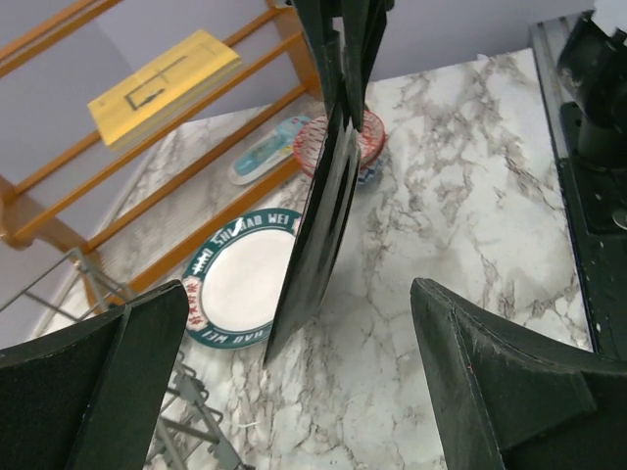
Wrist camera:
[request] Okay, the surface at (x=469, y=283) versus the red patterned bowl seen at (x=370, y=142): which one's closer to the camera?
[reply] The surface at (x=469, y=283).
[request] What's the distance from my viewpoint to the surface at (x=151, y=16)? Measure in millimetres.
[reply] 711 mm.
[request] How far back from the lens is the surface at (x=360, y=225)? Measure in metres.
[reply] 0.482 m.
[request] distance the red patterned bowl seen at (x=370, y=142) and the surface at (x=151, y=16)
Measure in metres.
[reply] 0.521 m.
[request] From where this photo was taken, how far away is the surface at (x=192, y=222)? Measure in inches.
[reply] 24.0 in.
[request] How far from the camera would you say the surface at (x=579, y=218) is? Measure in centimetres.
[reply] 38.6 cm.
